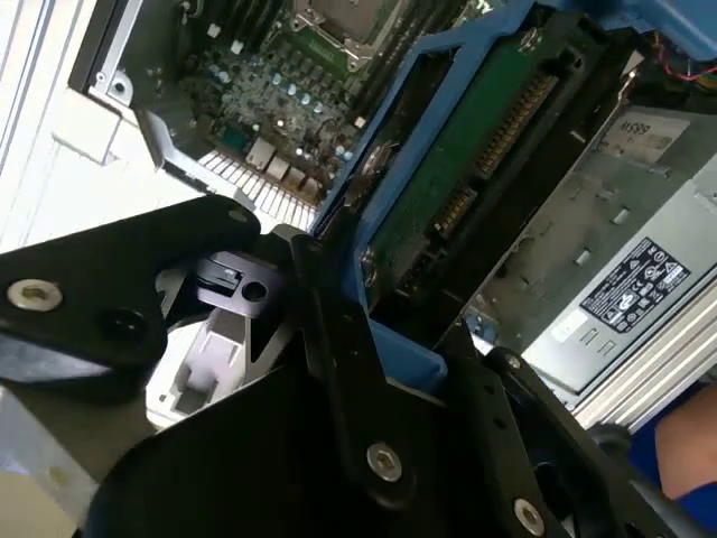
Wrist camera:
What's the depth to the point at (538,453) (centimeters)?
Approx. 10.3cm

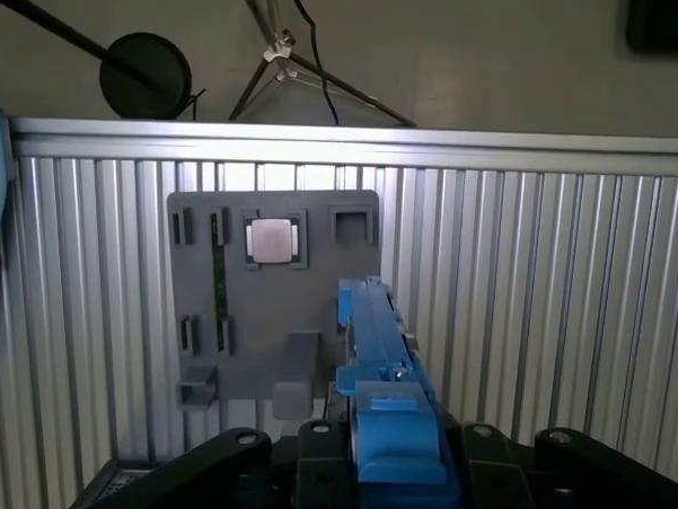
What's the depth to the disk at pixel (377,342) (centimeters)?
Approx. 16.5cm

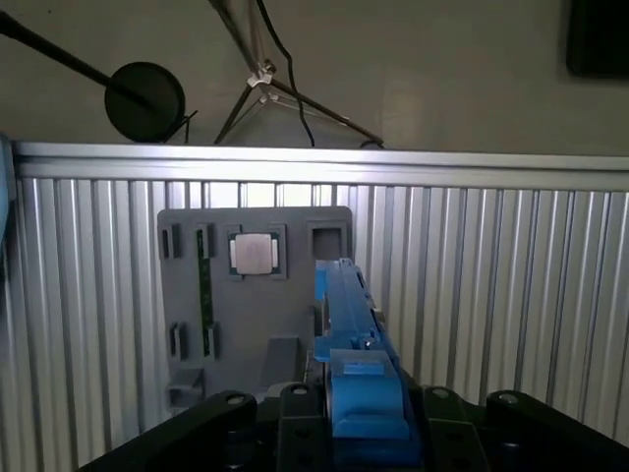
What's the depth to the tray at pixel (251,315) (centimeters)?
Approx. 41.8cm

